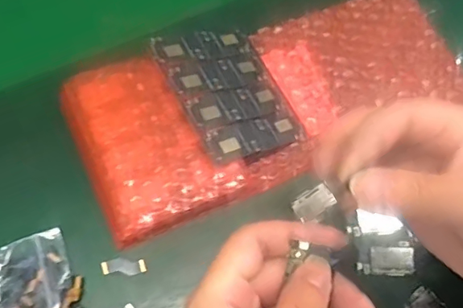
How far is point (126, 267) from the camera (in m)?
0.316
